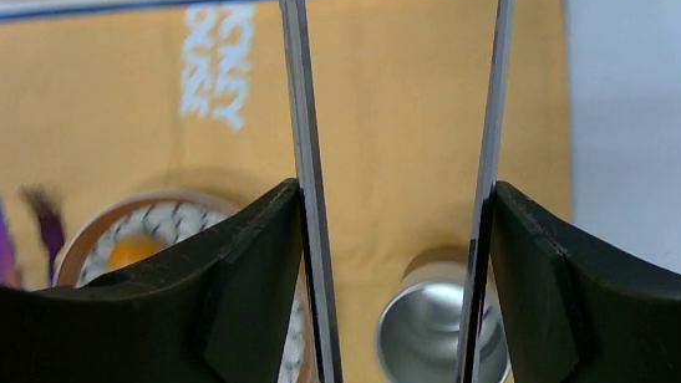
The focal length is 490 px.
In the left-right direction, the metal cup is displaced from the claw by 16 millimeters to the right.
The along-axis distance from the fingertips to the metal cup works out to 27 millimeters.
